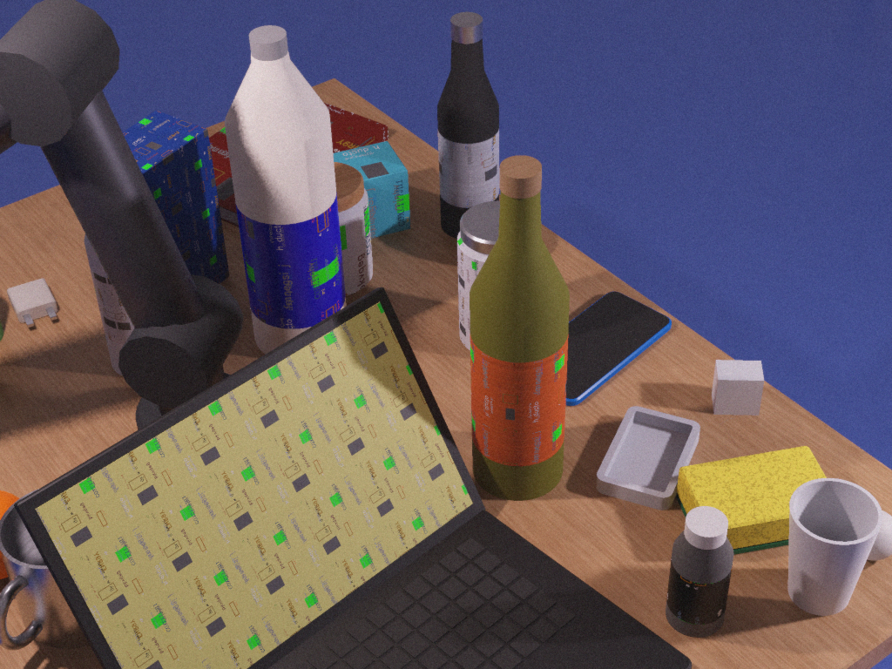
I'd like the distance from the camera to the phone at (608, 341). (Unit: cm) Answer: about 134.1 cm
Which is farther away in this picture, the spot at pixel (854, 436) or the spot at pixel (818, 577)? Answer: the spot at pixel (854, 436)
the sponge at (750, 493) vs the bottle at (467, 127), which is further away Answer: the bottle
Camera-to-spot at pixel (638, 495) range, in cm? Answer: about 119.0 cm
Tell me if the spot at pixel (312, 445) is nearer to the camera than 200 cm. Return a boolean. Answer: true
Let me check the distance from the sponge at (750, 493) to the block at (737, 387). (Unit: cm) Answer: about 12.8 cm
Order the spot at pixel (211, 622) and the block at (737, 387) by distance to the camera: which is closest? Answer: the spot at pixel (211, 622)
